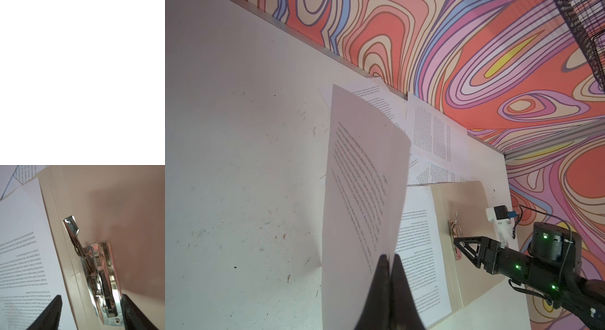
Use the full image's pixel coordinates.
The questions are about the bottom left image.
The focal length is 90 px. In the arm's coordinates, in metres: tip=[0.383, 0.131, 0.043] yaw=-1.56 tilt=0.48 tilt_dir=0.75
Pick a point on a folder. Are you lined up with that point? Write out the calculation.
Folder: at (163, 222)
Spot straight below the gripper: (93, 292)
Offset right in the picture ≈ 0.068 m
Offset up in the picture ≈ 0.073 m
Picture right, in the arm's axes = (cos(yaw), sin(yaw)) = (cos(-1.56), sin(-1.56)) = (0.011, -1.000)
Picture up, in the arm's axes = (-sin(yaw), cos(yaw)) = (1.000, 0.011)
Move = offset right * picture right + offset up * picture up = 0.068 * (0.011, -1.000) + 0.073 * (1.000, 0.011) = (0.074, -0.067) m
New position = tip + move = (0.383, 0.131) + (0.074, -0.067) = (0.457, 0.064) m
Distance to move = sqrt(0.074^2 + (-0.067)^2) = 0.100 m
Lined up (within 0.02 m)? 0.100 >= 0.02, so no
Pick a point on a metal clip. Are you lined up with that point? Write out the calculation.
Metal clip: at (100, 273)
Spot straight below the gripper: (93, 292)
Offset right in the picture ≈ 0.008 m
Offset up in the picture ≈ 0.023 m
Picture right, in the arm's axes = (cos(yaw), sin(yaw)) = (cos(-1.56), sin(-1.56)) = (0.011, -1.000)
Picture up, in the arm's axes = (-sin(yaw), cos(yaw)) = (1.000, 0.011)
Move = offset right * picture right + offset up * picture up = 0.008 * (0.011, -1.000) + 0.023 * (1.000, 0.011) = (0.023, -0.008) m
New position = tip + move = (0.383, 0.131) + (0.023, -0.008) = (0.406, 0.123) m
Distance to move = sqrt(0.023^2 + (-0.008)^2) = 0.024 m
Lined up (within 0.02 m)? 0.024 >= 0.02, so no
